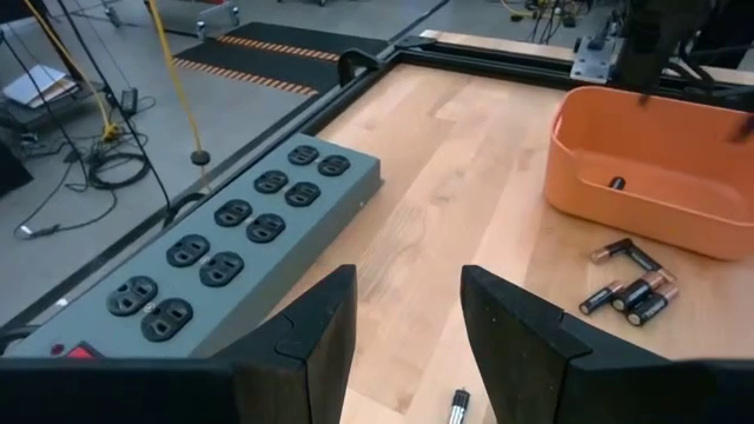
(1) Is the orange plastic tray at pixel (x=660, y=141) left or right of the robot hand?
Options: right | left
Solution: right
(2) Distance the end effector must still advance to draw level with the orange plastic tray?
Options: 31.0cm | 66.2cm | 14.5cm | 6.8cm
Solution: 31.0cm
